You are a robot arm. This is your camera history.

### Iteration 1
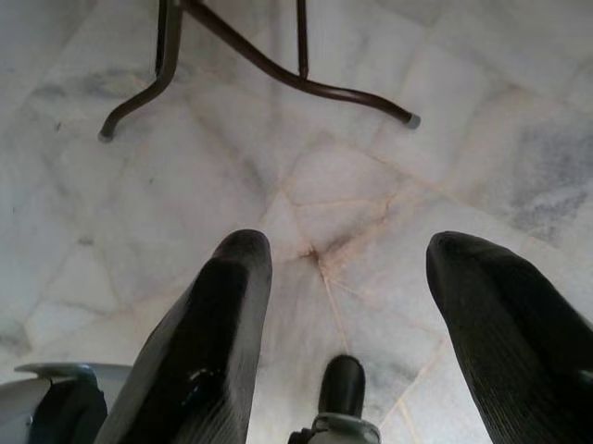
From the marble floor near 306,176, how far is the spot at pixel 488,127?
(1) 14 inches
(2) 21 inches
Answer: (1)
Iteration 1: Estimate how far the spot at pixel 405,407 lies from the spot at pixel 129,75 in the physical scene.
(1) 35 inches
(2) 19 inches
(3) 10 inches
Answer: (1)

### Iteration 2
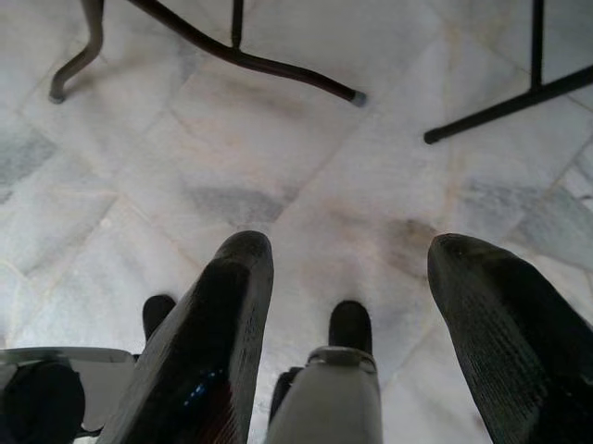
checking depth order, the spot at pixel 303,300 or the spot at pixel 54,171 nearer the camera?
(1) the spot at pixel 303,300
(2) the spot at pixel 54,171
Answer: (1)
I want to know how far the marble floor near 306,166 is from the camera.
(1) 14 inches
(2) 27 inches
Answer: (2)
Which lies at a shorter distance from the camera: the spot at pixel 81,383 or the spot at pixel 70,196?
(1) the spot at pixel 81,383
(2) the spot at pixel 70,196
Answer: (1)
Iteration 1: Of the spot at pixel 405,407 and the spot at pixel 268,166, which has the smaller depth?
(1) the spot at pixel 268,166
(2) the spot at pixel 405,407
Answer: (2)

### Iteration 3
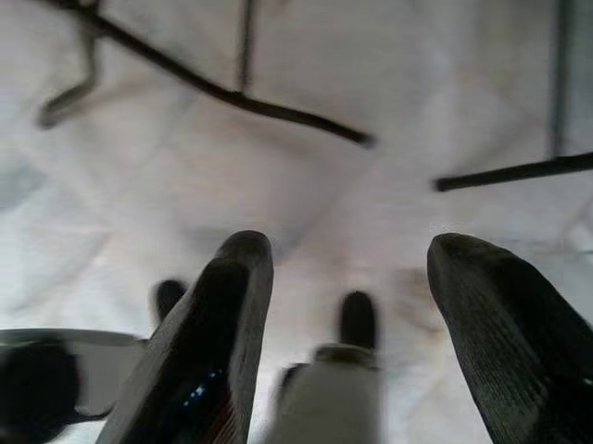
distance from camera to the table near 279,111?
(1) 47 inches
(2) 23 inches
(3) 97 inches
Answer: (2)
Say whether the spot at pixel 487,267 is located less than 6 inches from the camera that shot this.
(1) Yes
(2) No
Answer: (1)
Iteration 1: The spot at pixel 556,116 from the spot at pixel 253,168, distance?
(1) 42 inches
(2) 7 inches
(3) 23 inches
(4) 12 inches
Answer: (3)
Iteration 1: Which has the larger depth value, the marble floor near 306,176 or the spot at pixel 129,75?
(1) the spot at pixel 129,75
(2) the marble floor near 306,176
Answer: (1)
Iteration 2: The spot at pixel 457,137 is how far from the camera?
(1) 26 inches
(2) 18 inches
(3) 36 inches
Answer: (1)
